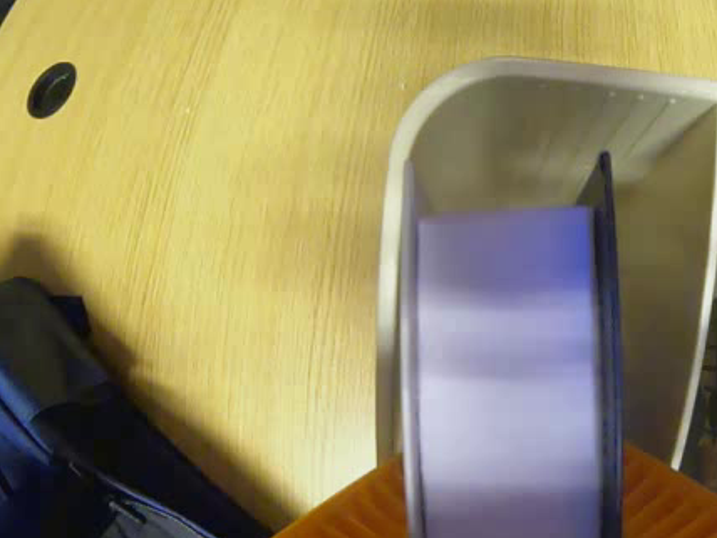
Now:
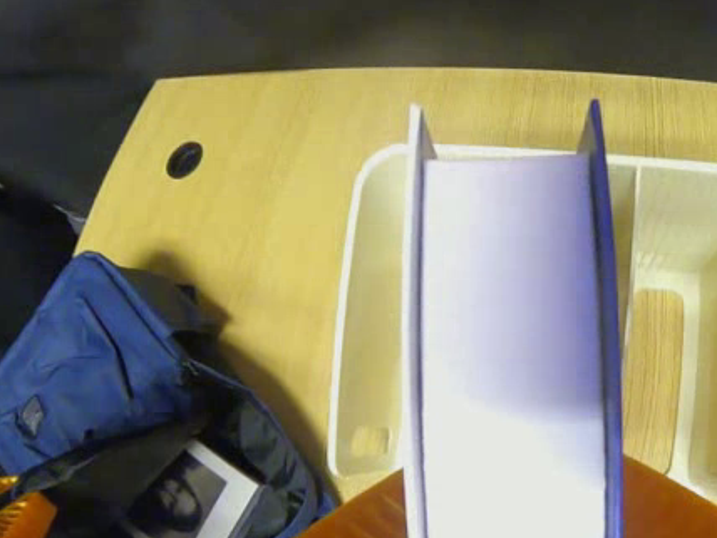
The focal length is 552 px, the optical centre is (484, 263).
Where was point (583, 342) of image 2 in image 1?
moved
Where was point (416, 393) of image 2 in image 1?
moved
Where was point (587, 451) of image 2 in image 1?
moved
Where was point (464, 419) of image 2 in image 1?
moved
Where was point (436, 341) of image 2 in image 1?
moved
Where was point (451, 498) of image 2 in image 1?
moved
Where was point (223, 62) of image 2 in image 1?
out of view
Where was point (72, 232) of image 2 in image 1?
out of view
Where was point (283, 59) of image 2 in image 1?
out of view
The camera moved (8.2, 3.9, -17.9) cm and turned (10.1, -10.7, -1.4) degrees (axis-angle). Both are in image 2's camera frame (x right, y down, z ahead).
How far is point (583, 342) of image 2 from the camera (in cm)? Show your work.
Same point in image 1: it moved, so can't triangulate
Estimated depth ≈ 10.1 cm
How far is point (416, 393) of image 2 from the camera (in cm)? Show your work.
Same point in image 1: it moved, so can't triangulate
Estimated depth ≈ 9.8 cm
